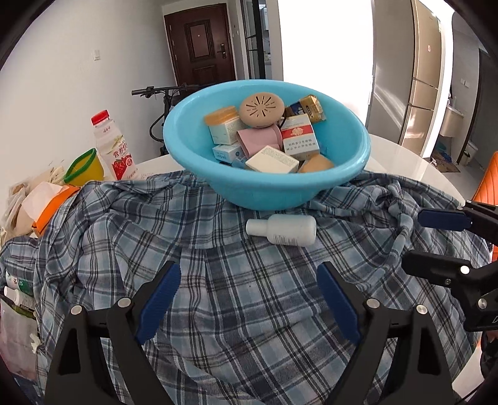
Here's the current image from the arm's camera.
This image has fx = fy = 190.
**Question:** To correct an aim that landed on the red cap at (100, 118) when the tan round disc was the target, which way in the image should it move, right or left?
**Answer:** right

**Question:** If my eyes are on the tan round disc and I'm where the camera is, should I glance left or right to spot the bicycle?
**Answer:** left

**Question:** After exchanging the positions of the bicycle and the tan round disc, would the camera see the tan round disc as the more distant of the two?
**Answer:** yes

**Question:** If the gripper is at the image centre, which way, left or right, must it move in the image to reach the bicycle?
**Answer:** left

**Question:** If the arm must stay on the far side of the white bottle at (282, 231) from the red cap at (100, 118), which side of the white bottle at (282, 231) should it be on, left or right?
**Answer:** right

